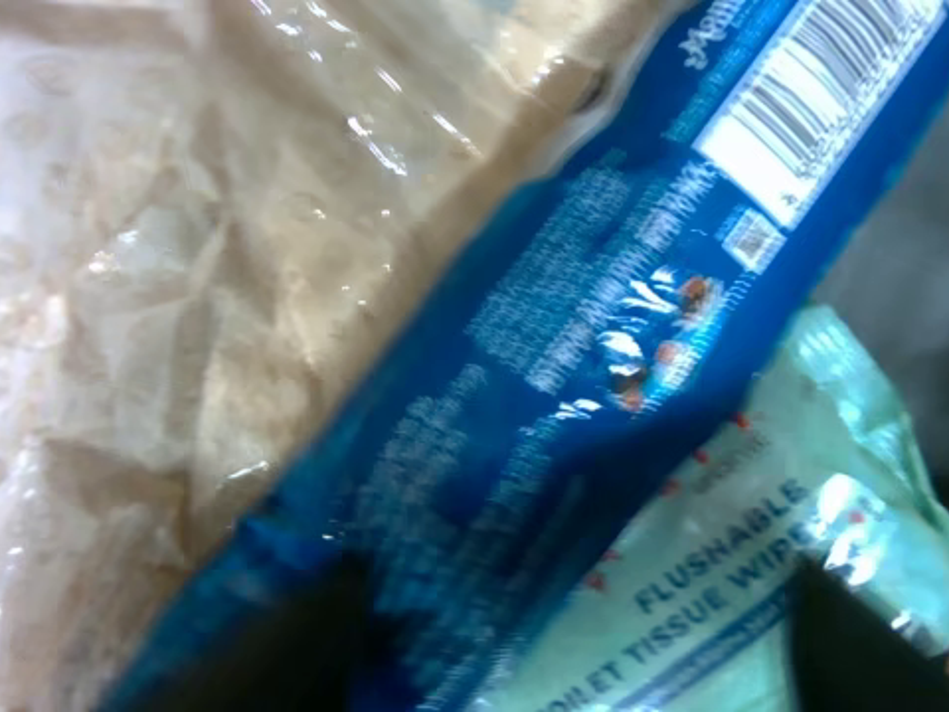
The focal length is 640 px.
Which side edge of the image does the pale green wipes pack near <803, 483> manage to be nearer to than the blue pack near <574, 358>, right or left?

right

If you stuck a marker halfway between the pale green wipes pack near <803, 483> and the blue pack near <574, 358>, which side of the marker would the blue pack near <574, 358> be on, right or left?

left

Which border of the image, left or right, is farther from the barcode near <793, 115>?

left

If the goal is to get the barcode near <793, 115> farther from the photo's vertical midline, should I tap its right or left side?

left

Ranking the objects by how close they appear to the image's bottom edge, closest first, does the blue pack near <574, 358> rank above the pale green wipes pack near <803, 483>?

no

